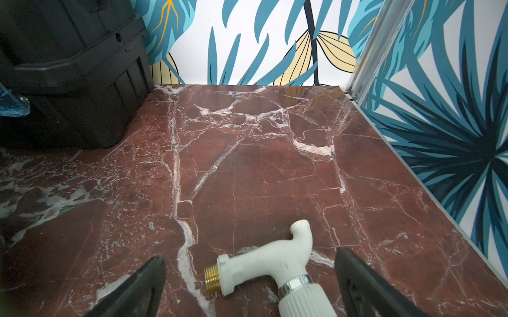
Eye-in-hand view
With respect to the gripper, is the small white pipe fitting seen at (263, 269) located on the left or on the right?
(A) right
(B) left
(A) right
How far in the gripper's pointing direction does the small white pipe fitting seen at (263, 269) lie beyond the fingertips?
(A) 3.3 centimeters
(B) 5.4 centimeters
(A) 3.3 centimeters
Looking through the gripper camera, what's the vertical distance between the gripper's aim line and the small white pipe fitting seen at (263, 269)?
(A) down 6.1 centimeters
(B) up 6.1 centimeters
(A) down 6.1 centimeters
